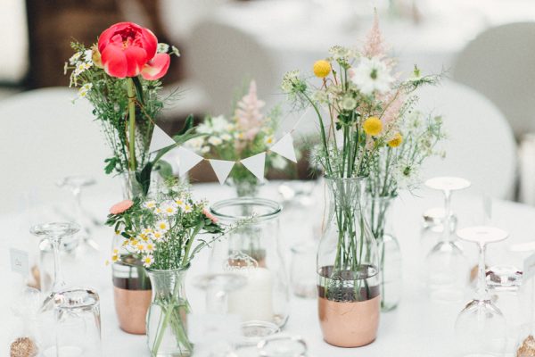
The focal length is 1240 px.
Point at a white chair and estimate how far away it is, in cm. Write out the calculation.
Location: (472, 139)
Endpoints: (440, 85), (507, 197)
Size in the image = √((507 - 440)² + (197 - 85)²) = 131 px
True size ≈ 28.6 cm
Distance = focal length × true size / size in the image = 1240 × 28.6 / 131 = 270.7 cm
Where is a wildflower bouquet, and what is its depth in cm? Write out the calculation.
Location: (125, 95)
Endpoints: (114, 26), (143, 194)
Size in the image = √((143 - 114)² + (194 - 26)²) = 170 px
True size ≈ 22.9 cm
Distance = focal length × true size / size in the image = 1240 × 22.9 / 170 = 167.0 cm
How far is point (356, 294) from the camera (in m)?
1.624
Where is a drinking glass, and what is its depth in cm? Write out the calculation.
Location: (447, 248)
Endpoints: (446, 300), (448, 177)
Size in the image = √((448 - 446)² + (300 - 177)²) = 123 px
True size ≈ 18.4 cm
Distance = focal length × true size / size in the image = 1240 × 18.4 / 123 = 185.5 cm
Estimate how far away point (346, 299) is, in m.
1.625
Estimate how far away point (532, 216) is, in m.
2.184
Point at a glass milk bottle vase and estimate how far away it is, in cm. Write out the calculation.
Location: (348, 269)
Endpoints: (344, 179), (349, 345)
Size in the image = √((349 - 344)² + (345 - 179)²) = 166 px
True size ≈ 21.8 cm
Distance = focal length × true size / size in the image = 1240 × 21.8 / 166 = 162.8 cm
